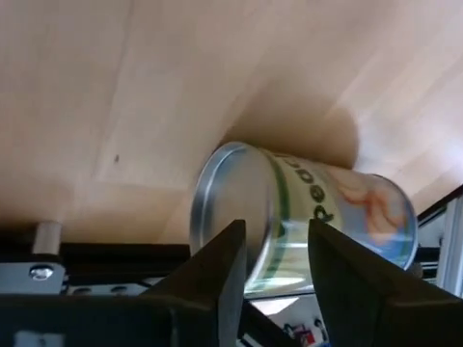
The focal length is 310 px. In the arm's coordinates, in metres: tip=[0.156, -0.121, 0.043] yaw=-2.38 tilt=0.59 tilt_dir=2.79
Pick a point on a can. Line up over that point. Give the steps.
Can: at (268, 188)
Where the gripper would land: (262, 199)
Error right in the image ≈ 0.004 m
Error up in the image ≈ 0.000 m
Image right, in the arm's axes = (cos(yaw), sin(yaw)) = (cos(-2.38), sin(-2.38)) = (-0.724, -0.690)
Image up, in the arm's axes = (-sin(yaw), cos(yaw)) = (0.690, -0.724)
Move = error right · image right + error up · image up = 0.004 · (-0.724, -0.690) + 0.000 · (0.690, -0.724) = (-0.003, -0.003) m
Goal = tip + move = (0.156, -0.121) + (-0.003, -0.003) = (0.153, -0.124) m
Distance to move = √((-0.003)² + (-0.003)²) = 0.004 m
Lined up before moving (within 0.02 m)? 0.004 < 0.02, so yes
